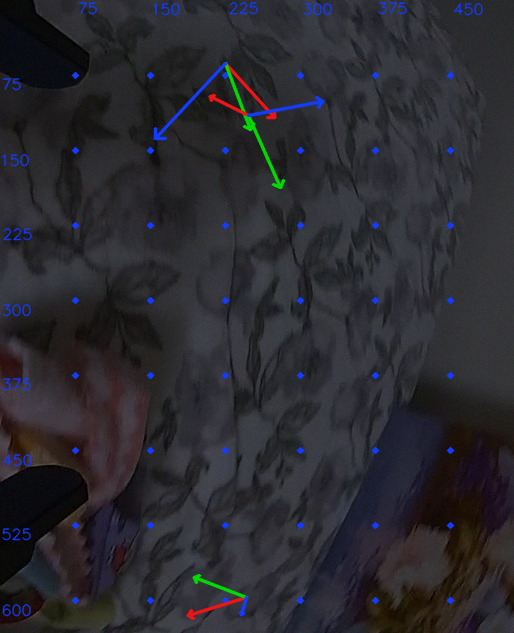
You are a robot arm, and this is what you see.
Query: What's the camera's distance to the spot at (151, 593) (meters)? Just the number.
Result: 0.329
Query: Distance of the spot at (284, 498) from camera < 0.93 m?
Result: Yep
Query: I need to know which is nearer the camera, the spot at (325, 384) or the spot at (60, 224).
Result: spot at (60, 224)
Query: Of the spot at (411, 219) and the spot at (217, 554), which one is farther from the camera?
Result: spot at (411, 219)
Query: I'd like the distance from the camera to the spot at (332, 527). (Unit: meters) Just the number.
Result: 0.472
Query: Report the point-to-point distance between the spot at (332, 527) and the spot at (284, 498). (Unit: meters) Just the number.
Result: 0.100
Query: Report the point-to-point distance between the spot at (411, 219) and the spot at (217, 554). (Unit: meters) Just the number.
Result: 0.391
